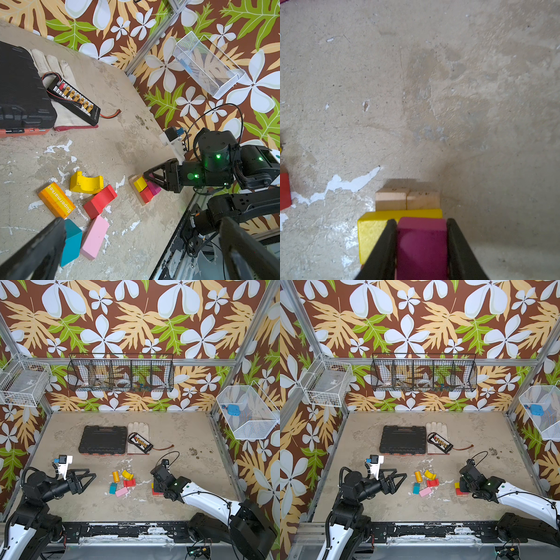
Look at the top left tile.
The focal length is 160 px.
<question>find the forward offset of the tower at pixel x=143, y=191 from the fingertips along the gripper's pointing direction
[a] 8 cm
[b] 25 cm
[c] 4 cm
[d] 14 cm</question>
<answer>[b]</answer>
